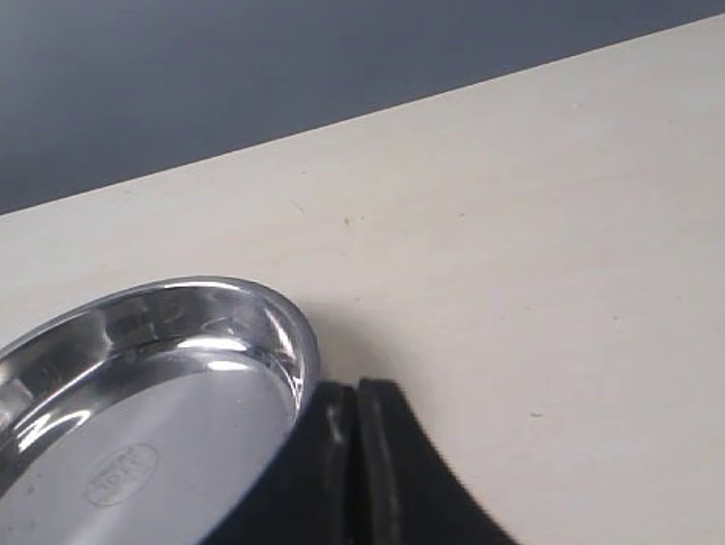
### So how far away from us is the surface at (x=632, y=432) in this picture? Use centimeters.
Roughly 30 cm.

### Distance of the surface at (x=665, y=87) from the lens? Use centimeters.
51 cm.

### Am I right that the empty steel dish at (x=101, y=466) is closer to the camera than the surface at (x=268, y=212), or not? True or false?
true

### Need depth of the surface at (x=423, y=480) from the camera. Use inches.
It's about 3 in away.

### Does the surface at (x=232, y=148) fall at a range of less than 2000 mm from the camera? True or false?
true

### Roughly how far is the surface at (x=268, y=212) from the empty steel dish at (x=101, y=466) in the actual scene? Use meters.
It comes to 0.22 m.

